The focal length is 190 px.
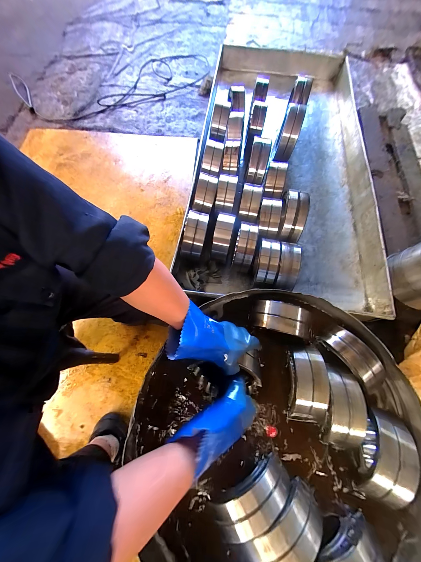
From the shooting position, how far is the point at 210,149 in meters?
0.69

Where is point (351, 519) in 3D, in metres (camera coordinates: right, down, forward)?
(0.256, 0.433, 0.343)

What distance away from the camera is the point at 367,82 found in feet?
3.40

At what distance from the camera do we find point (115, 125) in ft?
3.63

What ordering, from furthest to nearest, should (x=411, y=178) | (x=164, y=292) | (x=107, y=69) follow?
(x=107, y=69), (x=411, y=178), (x=164, y=292)

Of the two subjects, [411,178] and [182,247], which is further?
[411,178]

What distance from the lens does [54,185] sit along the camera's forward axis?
0.604ft

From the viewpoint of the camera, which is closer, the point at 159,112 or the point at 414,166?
the point at 414,166

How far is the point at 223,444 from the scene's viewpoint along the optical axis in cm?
30.1

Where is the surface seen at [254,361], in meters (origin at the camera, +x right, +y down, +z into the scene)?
(0.100, 0.183, 0.430)

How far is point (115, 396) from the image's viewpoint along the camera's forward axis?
0.66 m

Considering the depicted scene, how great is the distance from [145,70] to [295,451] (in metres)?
2.33

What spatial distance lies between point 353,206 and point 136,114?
129.9 centimetres

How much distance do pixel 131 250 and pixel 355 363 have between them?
50.4 centimetres

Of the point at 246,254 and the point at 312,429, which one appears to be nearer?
the point at 312,429

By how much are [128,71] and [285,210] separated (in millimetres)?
1617

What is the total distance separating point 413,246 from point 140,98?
1.63 m

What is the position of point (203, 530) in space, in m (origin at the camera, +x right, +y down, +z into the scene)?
(-0.012, 0.445, 0.336)

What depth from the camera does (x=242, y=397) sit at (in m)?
0.35

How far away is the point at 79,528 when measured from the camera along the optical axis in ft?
0.57

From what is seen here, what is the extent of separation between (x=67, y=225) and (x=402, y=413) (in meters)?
0.67

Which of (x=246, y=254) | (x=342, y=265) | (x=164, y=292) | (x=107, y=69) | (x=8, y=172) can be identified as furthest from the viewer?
(x=107, y=69)

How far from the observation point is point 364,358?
408mm
